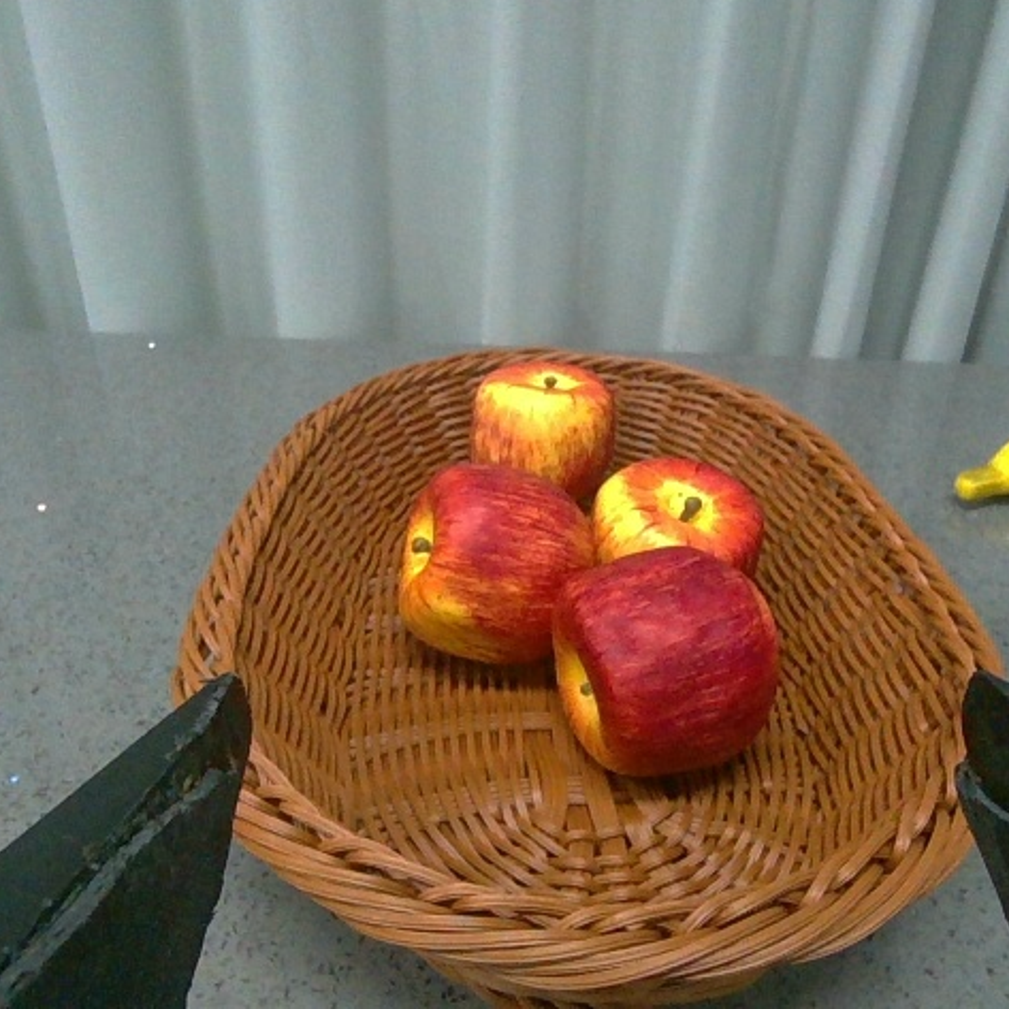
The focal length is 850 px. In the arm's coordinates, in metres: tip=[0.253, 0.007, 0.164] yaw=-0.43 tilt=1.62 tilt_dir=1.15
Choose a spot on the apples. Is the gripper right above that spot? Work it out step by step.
Apples: pixel (668, 658)
Going straight down, the gripper lands: below the picture
Offset right in the picture ≈ 0.036 m
Offset up in the picture ≈ 0.109 m
Picture right, in the arm's axes = (cos(yaw), sin(yaw)) = (cos(-0.43), sin(-0.43)) = (0.909, -0.417)
Picture up, in the arm's axes = (-sin(yaw), cos(yaw)) = (0.417, 0.909)
Move = offset right × picture right + offset up × picture up = 0.036 × (0.909, -0.417) + 0.109 × (0.417, 0.909) = (0.078, 0.084) m
New position = tip + move = (0.253, 0.007) + (0.078, 0.084) = (0.331, 0.091) m
Length of the move = √(0.078² + 0.084²) = 0.115 m
Lined up (within 0.02 m)? 0.115 ≥ 0.02, so no
